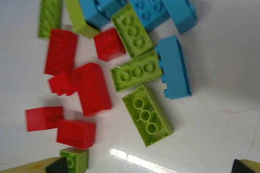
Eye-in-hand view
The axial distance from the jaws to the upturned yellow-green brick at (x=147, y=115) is 11.4 cm.
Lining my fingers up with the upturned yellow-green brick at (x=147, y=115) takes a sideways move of 0.2 cm left.
